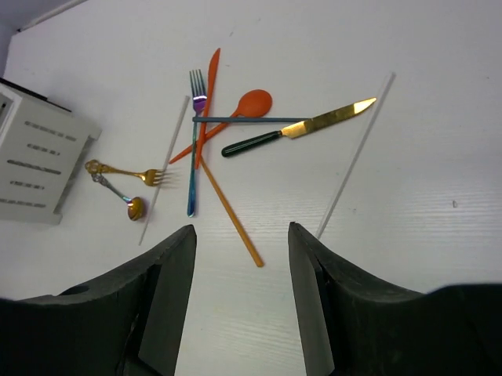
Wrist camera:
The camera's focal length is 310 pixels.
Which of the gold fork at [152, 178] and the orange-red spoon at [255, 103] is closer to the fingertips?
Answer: orange-red spoon
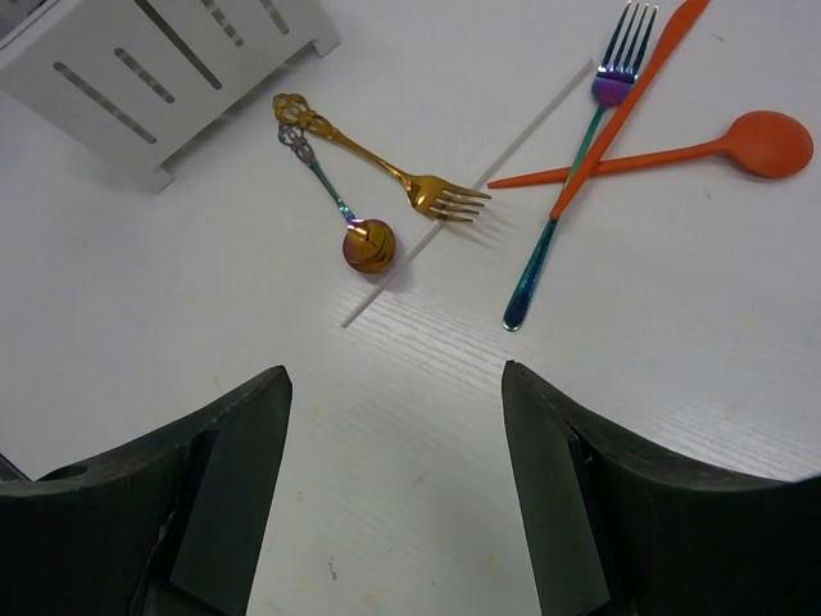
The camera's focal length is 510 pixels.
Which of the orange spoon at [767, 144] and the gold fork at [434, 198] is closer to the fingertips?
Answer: gold fork
